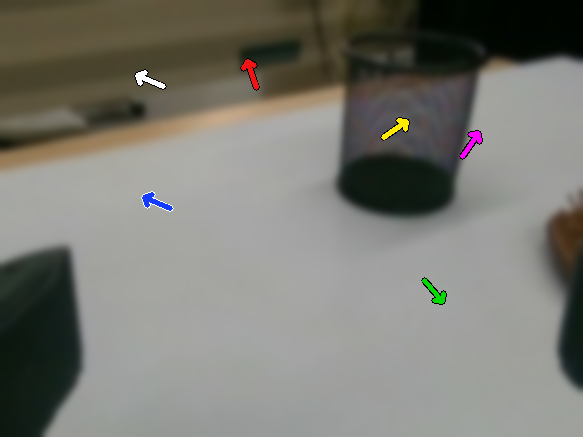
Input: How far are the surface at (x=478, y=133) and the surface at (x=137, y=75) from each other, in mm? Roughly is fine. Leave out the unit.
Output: 1195
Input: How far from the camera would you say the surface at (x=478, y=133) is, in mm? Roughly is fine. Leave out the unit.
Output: 473
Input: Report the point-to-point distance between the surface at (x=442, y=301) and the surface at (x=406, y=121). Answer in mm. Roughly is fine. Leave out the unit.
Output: 109
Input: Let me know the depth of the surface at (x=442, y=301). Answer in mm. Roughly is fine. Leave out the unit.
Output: 274
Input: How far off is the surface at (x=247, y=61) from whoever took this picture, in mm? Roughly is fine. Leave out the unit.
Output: 1599
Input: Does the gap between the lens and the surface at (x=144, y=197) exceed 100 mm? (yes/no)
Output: Yes
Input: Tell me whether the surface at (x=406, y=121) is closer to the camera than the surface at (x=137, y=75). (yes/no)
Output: Yes
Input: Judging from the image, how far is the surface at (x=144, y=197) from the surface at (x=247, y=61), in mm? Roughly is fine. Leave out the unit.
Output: 1321
